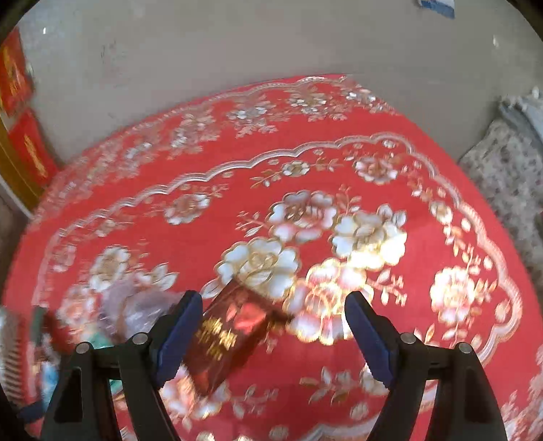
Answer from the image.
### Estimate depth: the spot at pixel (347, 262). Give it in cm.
15.5

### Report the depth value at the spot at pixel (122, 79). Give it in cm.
34.9

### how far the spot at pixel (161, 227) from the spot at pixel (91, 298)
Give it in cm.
10.9

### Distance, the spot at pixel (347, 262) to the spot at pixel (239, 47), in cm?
48.5

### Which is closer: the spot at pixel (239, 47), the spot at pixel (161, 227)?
spot at pixel (161, 227)

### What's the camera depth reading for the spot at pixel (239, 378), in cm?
11.4

